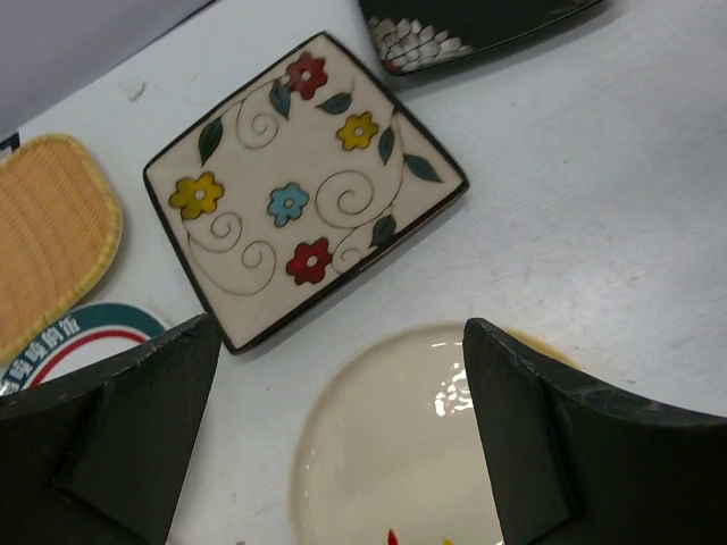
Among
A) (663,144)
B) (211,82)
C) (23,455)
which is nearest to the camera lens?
(23,455)

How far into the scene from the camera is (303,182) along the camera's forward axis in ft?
1.173

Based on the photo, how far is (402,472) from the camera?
0.279 meters

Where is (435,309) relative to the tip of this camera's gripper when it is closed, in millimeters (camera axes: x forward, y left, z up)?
(156, -60, -5)

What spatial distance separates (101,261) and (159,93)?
0.638 ft

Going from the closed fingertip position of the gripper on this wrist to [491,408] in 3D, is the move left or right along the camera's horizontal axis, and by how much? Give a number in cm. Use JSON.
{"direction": "right", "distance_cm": 4.2}

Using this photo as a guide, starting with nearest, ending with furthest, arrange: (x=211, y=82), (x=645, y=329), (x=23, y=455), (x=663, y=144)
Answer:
(x=23, y=455), (x=645, y=329), (x=663, y=144), (x=211, y=82)

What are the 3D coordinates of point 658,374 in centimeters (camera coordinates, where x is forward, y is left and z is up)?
(25.6, -17.6, -5.6)

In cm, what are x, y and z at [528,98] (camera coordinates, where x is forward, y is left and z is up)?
(33.5, -13.1, 13.5)

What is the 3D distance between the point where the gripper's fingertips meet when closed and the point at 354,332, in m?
0.169

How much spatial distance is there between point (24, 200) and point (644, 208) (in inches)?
21.48

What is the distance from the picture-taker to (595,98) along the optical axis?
1.048ft

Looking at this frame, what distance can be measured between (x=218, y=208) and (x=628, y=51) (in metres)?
0.337

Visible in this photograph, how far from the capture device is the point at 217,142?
39.3 centimetres

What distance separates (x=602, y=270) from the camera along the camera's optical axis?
282 millimetres

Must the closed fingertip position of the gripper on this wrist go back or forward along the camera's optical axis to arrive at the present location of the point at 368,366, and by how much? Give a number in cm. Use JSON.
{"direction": "forward", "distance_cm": 15.6}

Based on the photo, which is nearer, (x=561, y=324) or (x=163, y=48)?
(x=561, y=324)

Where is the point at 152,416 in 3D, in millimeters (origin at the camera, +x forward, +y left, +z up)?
(104, 47, -33)

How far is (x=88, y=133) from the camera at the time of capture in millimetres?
467

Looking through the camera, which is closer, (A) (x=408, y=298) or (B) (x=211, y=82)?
(A) (x=408, y=298)

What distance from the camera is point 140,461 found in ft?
0.321

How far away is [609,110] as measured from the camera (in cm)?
31.4

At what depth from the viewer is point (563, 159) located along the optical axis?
1.025 ft

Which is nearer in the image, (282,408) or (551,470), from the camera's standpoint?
(551,470)

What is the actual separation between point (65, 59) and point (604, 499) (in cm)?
63.0

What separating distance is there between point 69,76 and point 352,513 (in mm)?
559

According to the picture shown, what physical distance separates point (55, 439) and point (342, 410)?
24.3cm
